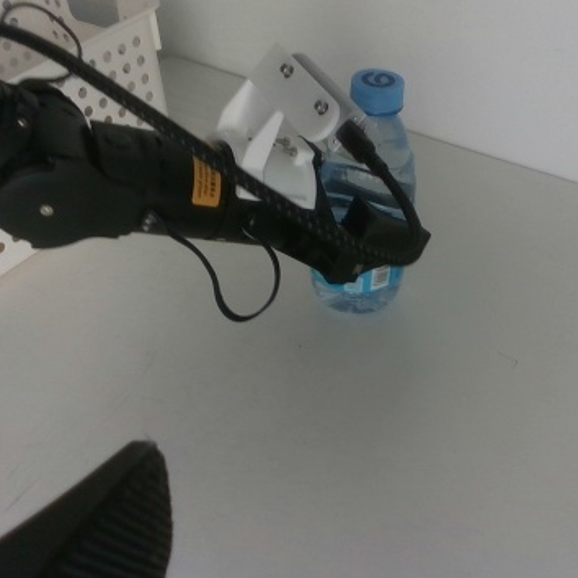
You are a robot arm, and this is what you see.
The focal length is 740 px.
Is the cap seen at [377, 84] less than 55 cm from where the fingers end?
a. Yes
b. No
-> a
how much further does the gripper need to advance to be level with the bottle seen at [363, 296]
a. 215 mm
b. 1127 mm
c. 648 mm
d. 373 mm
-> d
